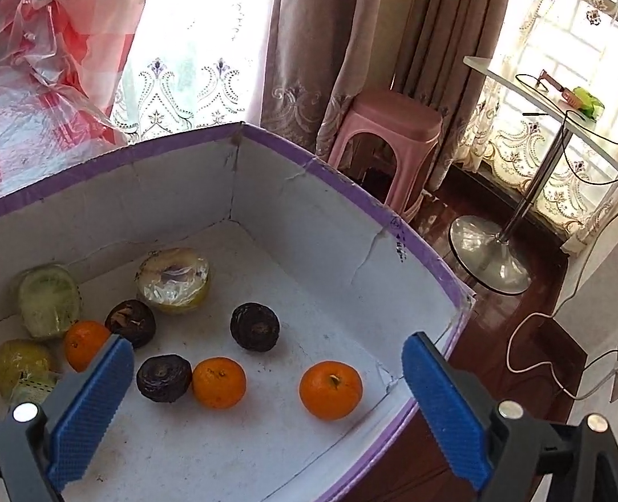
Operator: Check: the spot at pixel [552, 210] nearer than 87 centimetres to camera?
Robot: No
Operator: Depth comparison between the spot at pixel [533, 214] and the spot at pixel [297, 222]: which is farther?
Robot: The spot at pixel [533, 214]
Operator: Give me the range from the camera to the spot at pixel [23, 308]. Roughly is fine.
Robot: ~20 centimetres
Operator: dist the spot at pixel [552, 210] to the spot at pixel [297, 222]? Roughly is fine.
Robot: ~159 centimetres
